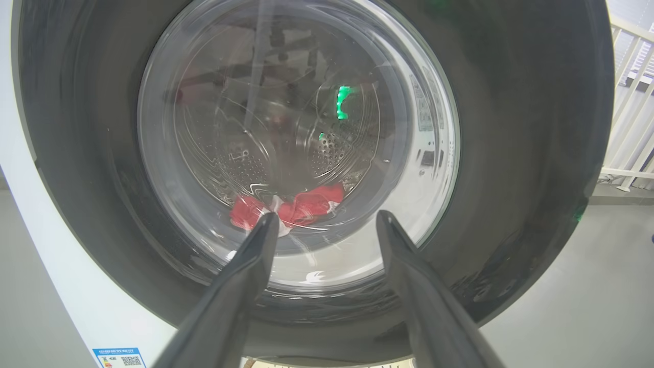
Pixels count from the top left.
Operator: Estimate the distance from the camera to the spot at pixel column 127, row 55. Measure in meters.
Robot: I'd say 0.224 m.
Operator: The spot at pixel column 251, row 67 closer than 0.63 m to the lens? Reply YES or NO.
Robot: YES
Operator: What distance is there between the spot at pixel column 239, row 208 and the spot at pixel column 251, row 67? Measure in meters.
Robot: Just about 0.198 m.
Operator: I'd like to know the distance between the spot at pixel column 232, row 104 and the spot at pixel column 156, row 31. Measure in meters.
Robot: ~0.107 m
